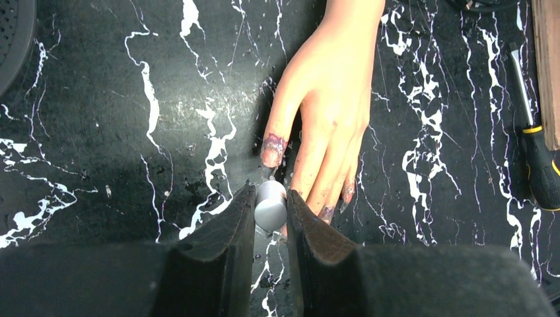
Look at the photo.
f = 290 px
Which one is closer up, pixel (308, 247) or pixel (245, 16)? Pretty sure it's pixel (308, 247).
Estimate how far from the lens pixel (415, 206) is. (Unit: inches) About 11.2 inches from the camera.
Is pixel (294, 244) farther from the camera than pixel (504, 99), or is it the other way around? Looks like pixel (504, 99).
Looking at this photo, what's the depth of pixel (154, 156)? (Unit: inches) Roughly 7.9 inches.
How much distance separates the camera from pixel (78, 242)? (Unit: inches) Its depth is about 7.3 inches.
Distance of pixel (504, 99) relative to pixel (294, 244)? (Unit: inches) ~14.2 inches
How far is pixel (78, 242) to pixel (154, 156)? (Unit: inches) Just about 2.9 inches.
